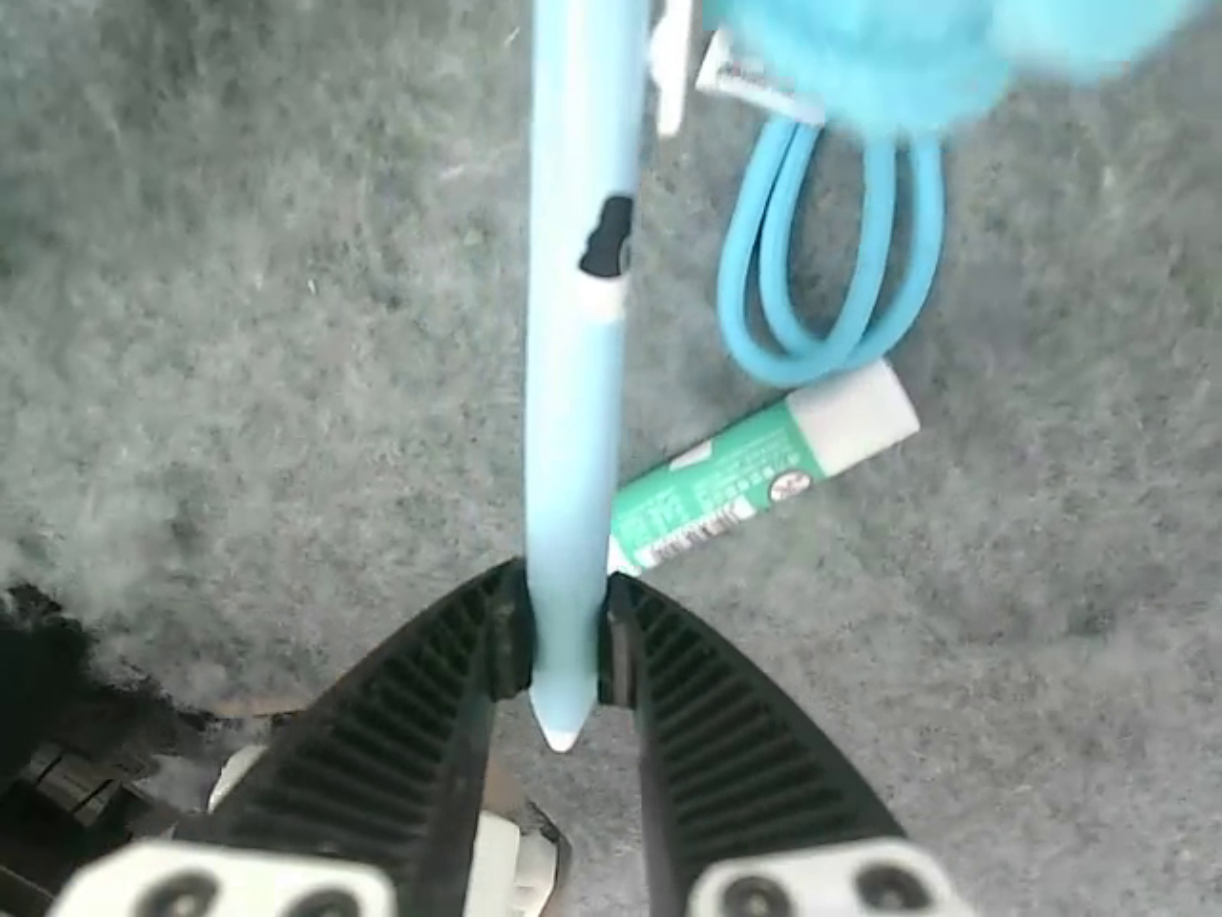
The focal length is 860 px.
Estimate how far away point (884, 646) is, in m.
0.223
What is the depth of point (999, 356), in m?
0.189
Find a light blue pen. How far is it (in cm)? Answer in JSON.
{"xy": [592, 42], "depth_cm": 8.5}
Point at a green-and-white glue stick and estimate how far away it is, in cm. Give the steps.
Position in the image: (795, 444)
Edges: (730, 429), (770, 505)
Span in the image = sqrt((770 - 730)^2 + (505 - 429)^2) = 86 px
Physical span ≈ 1.8 cm
Distance from the camera = focal length * physical span / span in the image = 860 * 1.8 / 86 = 18.0 cm
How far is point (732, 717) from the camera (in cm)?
9.9
